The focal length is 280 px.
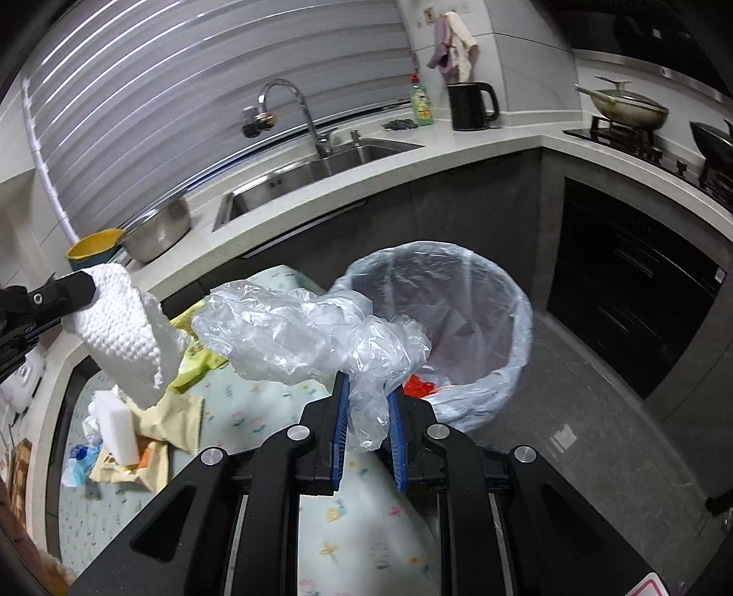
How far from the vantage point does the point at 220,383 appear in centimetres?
31.6

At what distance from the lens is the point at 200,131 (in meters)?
0.771

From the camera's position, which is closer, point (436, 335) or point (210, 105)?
point (436, 335)

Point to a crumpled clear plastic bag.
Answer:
(293,334)

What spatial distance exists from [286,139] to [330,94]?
25.7cm

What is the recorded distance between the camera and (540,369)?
94.8cm

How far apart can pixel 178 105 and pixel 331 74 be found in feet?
1.985

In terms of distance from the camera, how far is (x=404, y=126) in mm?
916

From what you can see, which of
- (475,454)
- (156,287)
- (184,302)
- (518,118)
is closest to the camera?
(475,454)

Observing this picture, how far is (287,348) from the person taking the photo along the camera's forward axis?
121mm

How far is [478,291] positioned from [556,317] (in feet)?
2.902

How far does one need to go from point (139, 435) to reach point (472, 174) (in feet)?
2.752

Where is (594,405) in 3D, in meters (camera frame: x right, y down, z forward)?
(0.842, 0.359, 0.761)

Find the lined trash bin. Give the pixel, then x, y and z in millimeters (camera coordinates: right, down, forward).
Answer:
(512, 321), at (167, 14, 299)

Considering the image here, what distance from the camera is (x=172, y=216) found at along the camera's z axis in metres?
0.593

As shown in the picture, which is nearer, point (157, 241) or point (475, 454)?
point (475, 454)

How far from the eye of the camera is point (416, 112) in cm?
89.5

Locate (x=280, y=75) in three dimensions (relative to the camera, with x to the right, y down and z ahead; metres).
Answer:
(-0.332, -0.879, 0.767)

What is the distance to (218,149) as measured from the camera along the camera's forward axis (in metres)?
0.845
